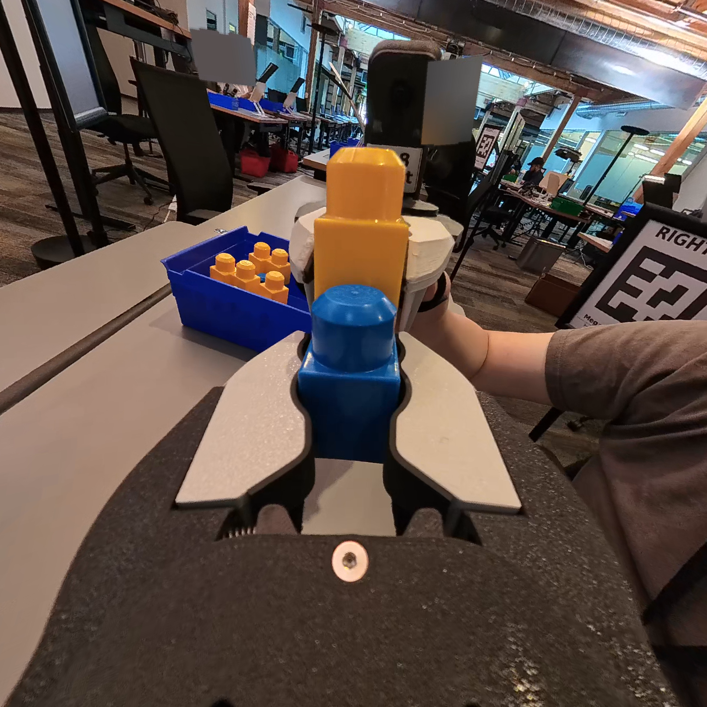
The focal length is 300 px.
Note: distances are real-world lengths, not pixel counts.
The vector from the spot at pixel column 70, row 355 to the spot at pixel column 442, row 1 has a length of 6.52 m.
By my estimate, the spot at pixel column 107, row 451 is 0.28 m from the camera.
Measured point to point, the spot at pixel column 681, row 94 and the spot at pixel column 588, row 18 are 1.95 m apart.
